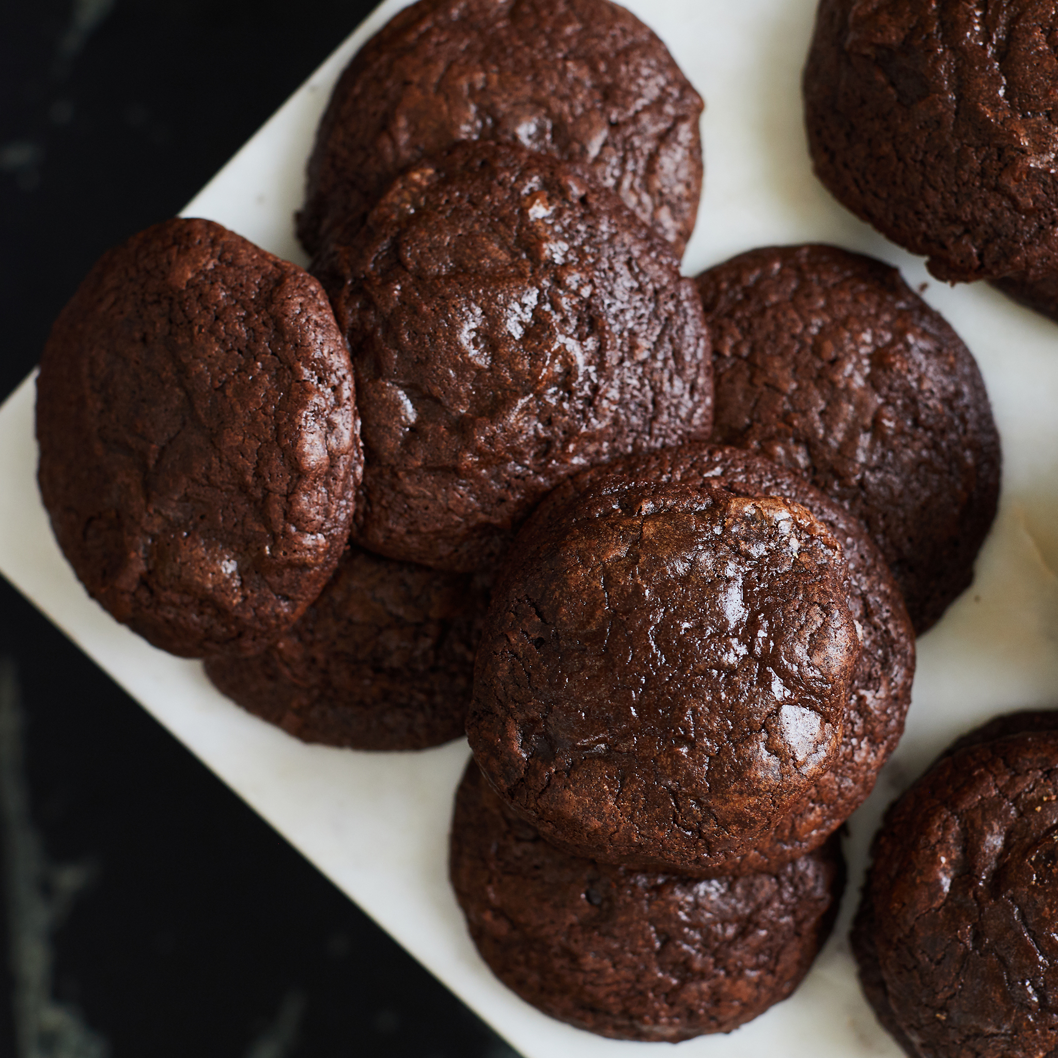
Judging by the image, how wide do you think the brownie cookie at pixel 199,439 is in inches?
2.8 in

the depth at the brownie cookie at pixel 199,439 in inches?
9.8 in

